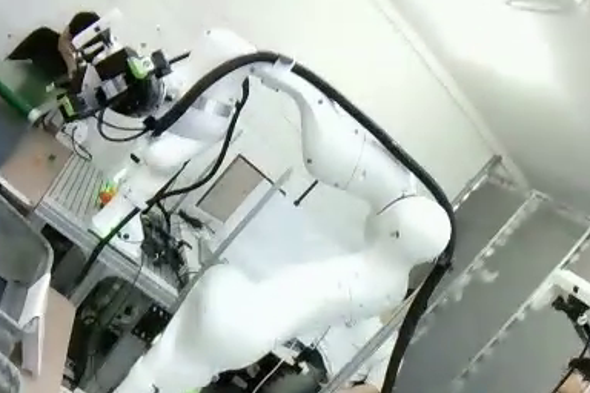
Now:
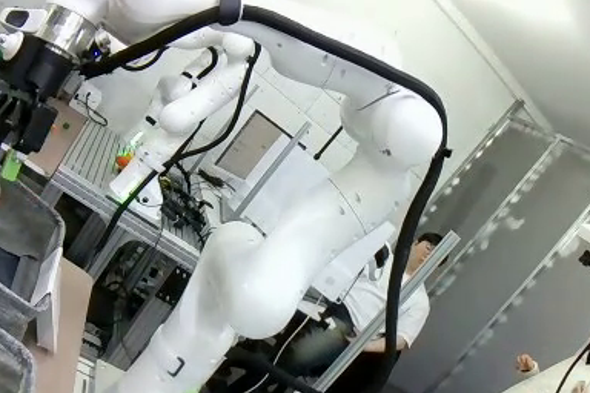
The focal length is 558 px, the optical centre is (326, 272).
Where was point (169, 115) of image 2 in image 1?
[156, 154]
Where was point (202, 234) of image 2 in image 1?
[180, 273]
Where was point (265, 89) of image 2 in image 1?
[248, 134]
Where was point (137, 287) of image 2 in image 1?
[112, 324]
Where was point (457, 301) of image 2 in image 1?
[429, 351]
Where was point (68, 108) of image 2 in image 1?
[54, 140]
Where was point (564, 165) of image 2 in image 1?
[539, 220]
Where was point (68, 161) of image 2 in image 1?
[53, 193]
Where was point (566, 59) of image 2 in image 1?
[545, 115]
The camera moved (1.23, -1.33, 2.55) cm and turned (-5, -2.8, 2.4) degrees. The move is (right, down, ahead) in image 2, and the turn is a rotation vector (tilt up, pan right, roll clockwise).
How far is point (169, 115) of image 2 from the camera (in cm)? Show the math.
Same point in image 1: (156, 154)
Lens distortion: too large to triangulate
Estimated depth ≈ 166.8 cm
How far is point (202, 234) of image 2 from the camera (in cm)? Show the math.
Same point in image 1: (180, 273)
Lens distortion: small
Without the rotation = (180, 273) rotated by (5, 2.8, -2.4) degrees = (208, 230)
Parallax in x = 208 - 202 = 6 px, too small to triangulate
Estimated depth ≈ 211.5 cm
